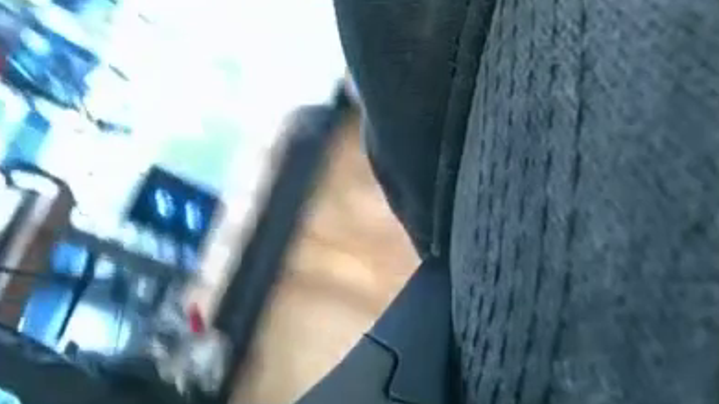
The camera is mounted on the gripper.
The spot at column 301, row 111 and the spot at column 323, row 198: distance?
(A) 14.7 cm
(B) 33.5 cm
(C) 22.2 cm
(A) 14.7 cm
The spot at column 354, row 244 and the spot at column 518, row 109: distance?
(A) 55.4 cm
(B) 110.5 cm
(A) 55.4 cm
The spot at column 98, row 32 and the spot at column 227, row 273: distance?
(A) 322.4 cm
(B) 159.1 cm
(A) 322.4 cm
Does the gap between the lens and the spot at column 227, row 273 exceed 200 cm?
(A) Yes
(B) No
(B) No
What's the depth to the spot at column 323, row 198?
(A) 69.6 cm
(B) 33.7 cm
(A) 69.6 cm
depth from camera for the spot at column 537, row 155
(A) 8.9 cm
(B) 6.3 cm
(B) 6.3 cm
